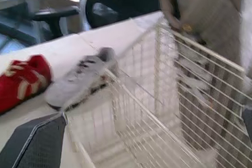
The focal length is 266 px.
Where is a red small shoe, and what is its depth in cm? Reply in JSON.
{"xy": [8, 86], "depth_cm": 47.9}
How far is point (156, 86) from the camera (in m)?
0.380
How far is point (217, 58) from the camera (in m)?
0.264
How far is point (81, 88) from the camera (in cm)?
49.0
